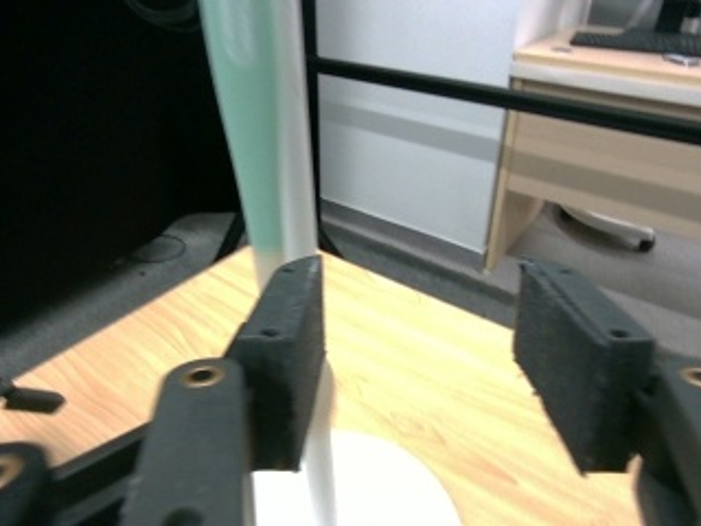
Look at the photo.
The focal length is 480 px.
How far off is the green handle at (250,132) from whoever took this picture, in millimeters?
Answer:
121 mm
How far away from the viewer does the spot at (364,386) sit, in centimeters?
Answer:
51.0 cm
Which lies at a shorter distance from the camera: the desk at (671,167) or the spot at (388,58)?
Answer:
the desk at (671,167)
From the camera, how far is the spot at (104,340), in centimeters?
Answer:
58.1 cm
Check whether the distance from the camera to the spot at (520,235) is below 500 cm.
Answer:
yes
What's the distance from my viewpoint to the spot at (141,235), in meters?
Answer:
1.678 m
